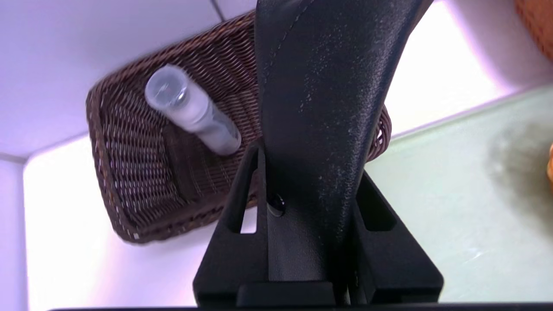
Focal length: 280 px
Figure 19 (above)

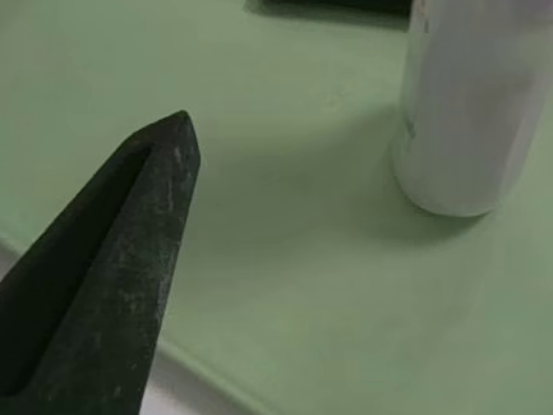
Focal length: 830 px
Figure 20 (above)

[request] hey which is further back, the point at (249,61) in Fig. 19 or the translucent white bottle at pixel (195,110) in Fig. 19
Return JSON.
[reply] {"value": "point at (249,61) in Fig. 19"}
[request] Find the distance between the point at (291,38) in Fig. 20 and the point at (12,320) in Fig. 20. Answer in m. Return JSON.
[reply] {"value_m": 0.206}
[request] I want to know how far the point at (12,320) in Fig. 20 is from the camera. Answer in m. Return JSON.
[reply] {"value_m": 0.089}
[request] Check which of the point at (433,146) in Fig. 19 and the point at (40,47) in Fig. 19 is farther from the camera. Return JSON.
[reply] {"value": "point at (433,146) in Fig. 19"}
